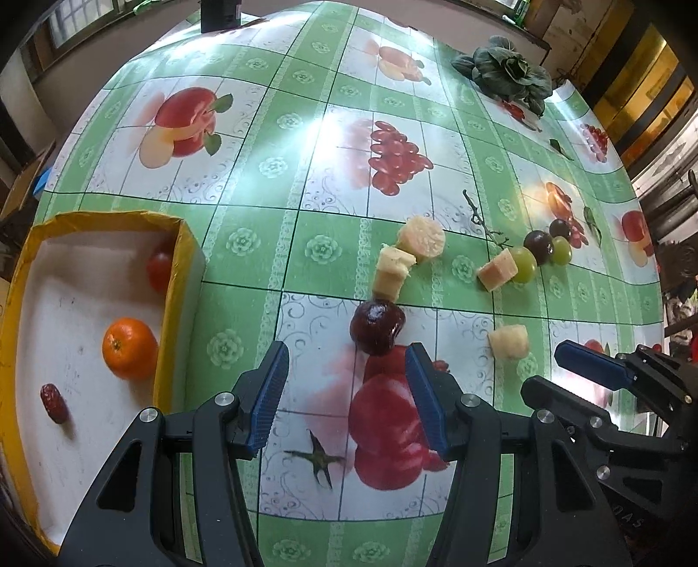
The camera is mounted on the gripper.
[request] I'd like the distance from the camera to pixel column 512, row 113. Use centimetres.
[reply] 28.8 centimetres.
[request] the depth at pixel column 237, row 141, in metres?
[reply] 0.186 metres.
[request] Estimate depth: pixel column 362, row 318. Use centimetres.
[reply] 13.5 centimetres.
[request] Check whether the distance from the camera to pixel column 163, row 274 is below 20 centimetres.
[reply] Yes.
